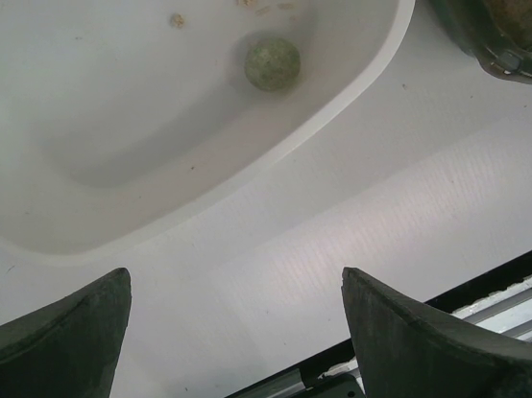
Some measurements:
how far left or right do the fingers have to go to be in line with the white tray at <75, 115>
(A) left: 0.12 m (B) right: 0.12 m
(A) left: 0.12 m
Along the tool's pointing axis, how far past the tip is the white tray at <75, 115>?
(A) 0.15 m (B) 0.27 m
(A) 0.15 m
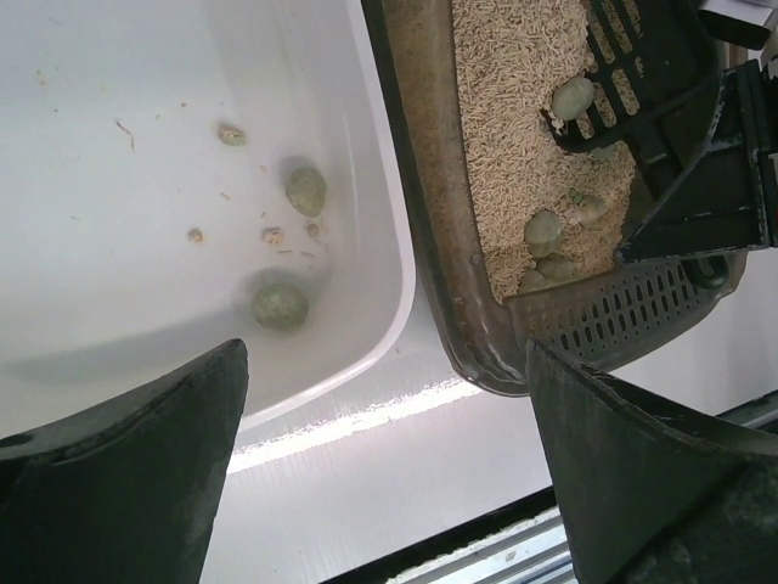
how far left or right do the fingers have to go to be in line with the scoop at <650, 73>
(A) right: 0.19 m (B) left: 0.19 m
(A) right: 0.19 m
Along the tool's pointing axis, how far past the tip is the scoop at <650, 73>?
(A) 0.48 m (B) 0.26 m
(B) 0.26 m
